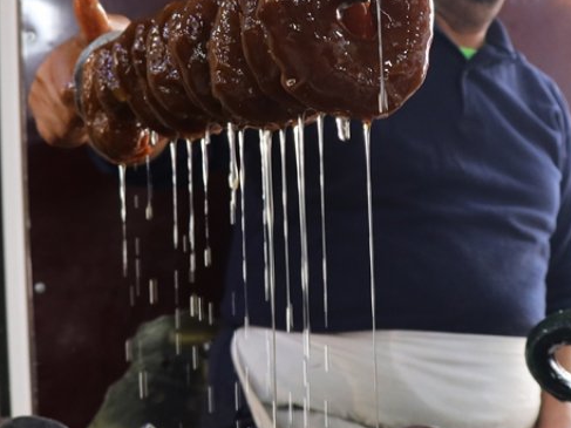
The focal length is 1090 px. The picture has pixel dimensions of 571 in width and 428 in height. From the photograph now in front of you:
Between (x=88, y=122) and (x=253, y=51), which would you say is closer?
(x=253, y=51)

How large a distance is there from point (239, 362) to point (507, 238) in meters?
0.61

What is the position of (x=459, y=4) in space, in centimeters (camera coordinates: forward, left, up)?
(228, -36, 44)

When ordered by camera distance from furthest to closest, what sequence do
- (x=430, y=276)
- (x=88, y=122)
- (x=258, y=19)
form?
1. (x=430, y=276)
2. (x=88, y=122)
3. (x=258, y=19)

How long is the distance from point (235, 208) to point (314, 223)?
18cm

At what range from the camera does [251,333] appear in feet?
7.41

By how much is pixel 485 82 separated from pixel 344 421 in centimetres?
76

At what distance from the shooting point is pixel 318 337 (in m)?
2.21

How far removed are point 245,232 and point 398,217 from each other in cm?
32

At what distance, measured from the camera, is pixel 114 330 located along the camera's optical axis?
2366 millimetres

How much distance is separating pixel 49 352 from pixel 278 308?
527 millimetres

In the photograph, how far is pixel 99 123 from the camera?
62.5 inches

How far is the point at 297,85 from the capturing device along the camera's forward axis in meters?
1.18

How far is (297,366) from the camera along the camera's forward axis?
2.21 meters

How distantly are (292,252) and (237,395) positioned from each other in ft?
1.06

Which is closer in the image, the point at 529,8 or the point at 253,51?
the point at 253,51

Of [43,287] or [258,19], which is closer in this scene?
[258,19]

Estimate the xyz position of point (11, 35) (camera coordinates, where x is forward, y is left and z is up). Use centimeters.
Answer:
(245, 62, 40)

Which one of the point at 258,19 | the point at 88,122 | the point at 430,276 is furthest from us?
the point at 430,276

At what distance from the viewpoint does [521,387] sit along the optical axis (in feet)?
7.48

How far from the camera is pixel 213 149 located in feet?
7.57

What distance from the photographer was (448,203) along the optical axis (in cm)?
226

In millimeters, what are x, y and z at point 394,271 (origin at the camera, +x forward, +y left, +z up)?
(2233, -223, -118)
